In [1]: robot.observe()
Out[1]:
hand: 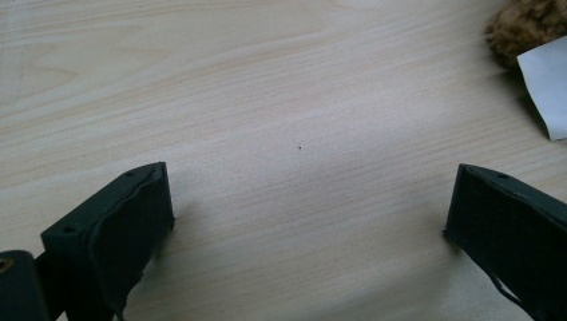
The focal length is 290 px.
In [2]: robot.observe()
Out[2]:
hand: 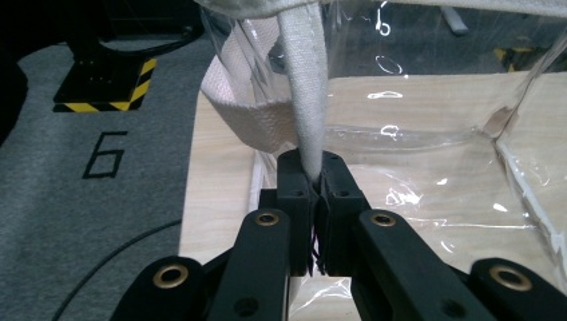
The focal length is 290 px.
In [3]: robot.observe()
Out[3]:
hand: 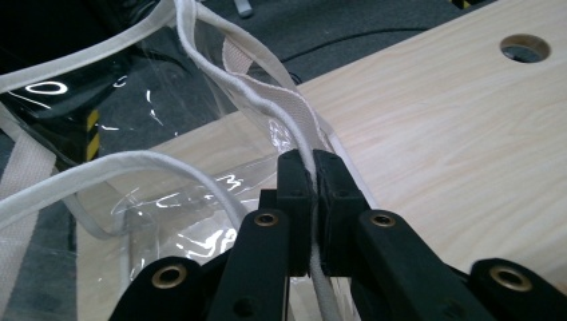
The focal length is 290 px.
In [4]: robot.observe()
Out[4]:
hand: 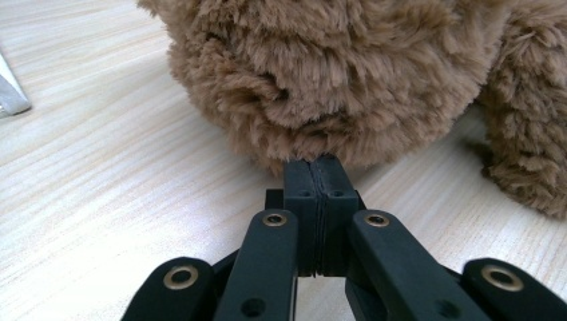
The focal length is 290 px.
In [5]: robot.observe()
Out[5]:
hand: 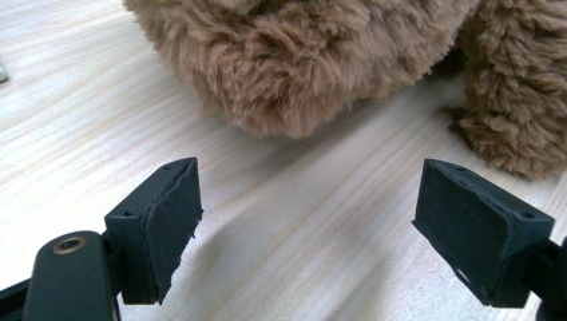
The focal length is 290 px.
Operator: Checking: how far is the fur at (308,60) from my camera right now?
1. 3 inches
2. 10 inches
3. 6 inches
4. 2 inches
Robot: 1.
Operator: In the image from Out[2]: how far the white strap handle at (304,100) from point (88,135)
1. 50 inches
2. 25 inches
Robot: 1.
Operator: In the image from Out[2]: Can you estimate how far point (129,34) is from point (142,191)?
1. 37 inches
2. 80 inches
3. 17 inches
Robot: 1.
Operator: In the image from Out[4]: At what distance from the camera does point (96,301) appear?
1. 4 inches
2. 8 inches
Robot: 1.
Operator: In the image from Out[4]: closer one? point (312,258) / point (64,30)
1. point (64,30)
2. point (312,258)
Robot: 2.
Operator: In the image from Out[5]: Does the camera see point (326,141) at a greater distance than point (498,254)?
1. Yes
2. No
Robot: 1.
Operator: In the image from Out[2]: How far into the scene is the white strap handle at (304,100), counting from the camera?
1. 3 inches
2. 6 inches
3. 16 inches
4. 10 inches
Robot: 1.
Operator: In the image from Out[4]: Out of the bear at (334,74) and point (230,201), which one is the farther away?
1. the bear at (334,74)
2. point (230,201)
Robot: 2.
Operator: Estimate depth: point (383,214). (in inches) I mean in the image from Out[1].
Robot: 4 inches
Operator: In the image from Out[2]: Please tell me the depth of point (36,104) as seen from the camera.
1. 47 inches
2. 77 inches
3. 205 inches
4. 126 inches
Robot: 1.
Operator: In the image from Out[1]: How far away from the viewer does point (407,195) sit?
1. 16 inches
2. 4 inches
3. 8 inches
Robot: 2.
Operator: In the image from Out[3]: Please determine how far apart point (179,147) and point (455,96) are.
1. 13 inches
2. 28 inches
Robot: 1.
